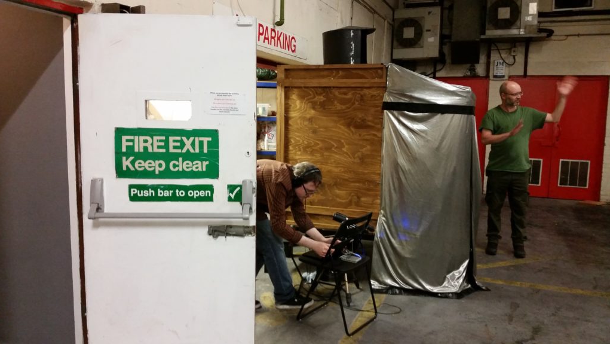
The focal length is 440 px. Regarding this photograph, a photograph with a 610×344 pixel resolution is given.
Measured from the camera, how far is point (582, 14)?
735 centimetres

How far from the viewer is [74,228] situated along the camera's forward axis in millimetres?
2046

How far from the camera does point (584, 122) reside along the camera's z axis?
7.45m

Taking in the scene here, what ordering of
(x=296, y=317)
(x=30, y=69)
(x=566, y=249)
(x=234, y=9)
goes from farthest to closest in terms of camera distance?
(x=566, y=249)
(x=234, y=9)
(x=296, y=317)
(x=30, y=69)

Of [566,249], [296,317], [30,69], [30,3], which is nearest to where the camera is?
[30,3]

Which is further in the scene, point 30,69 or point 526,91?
point 526,91

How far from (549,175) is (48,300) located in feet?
25.8

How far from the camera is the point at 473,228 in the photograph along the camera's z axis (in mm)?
3454

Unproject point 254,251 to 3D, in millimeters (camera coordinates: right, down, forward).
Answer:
(-234, 371, 2048)

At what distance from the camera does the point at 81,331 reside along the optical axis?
2096mm

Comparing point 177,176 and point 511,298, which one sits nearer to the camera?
point 177,176

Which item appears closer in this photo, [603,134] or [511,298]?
[511,298]

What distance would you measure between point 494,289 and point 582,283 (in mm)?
854

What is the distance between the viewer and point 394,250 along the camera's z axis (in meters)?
3.42

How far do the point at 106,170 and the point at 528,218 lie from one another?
5933 millimetres

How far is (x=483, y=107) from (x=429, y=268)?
5.36 metres

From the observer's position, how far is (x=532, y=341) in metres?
2.79

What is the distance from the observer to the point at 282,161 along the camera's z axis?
144 inches

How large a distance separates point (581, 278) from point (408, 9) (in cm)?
573

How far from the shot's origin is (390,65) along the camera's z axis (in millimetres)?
3357

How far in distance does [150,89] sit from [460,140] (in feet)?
7.73

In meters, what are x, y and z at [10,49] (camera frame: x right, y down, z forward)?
(-1.42, -0.59, 2.11)

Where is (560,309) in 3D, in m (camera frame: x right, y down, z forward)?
(1.90, 1.02, 3.26)
